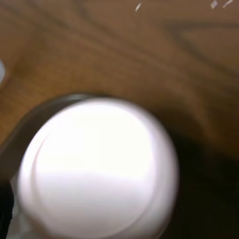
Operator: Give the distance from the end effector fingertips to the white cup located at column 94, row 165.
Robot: 2.7 cm
